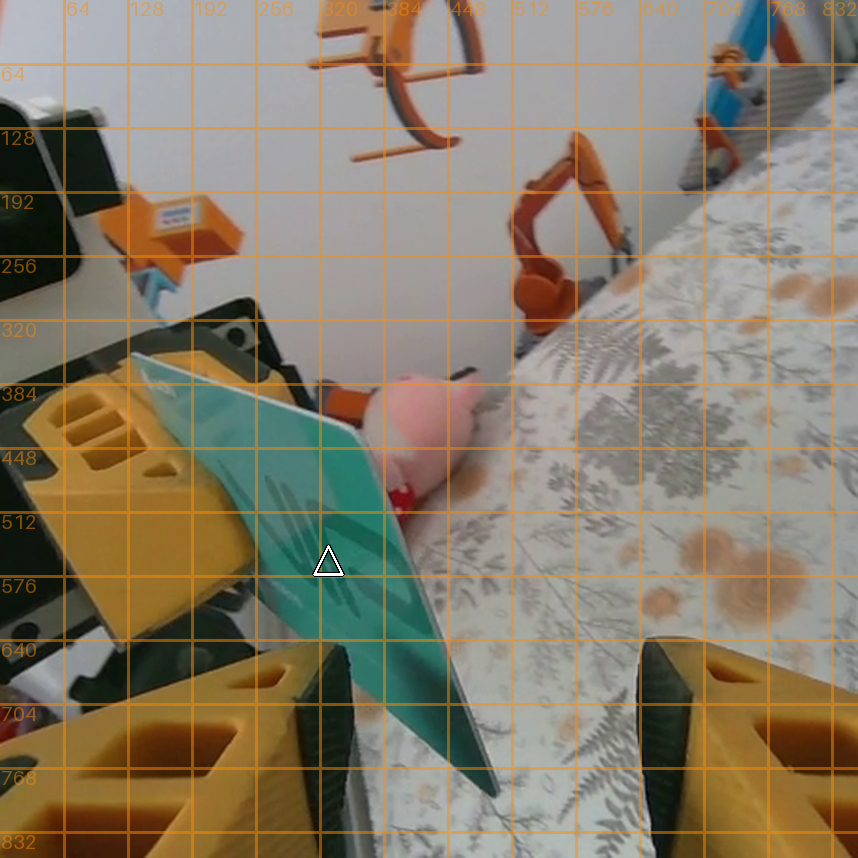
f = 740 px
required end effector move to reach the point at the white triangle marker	0.022 meters left, 0.010 meters up and 0.011 meters forward
